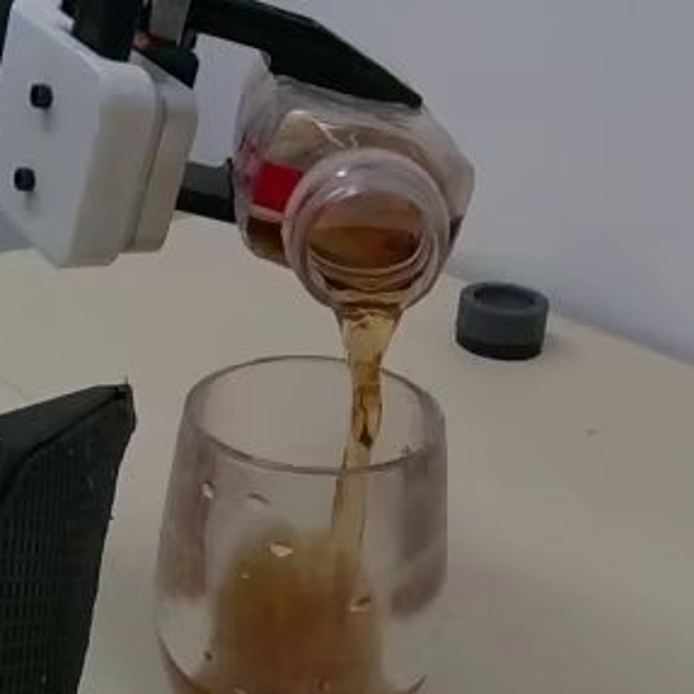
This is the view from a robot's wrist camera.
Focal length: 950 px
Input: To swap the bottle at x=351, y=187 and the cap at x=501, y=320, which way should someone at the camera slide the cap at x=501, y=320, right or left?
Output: left
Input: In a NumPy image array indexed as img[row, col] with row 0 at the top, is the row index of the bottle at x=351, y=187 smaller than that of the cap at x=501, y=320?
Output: yes
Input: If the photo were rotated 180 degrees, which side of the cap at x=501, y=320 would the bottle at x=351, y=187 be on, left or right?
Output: right
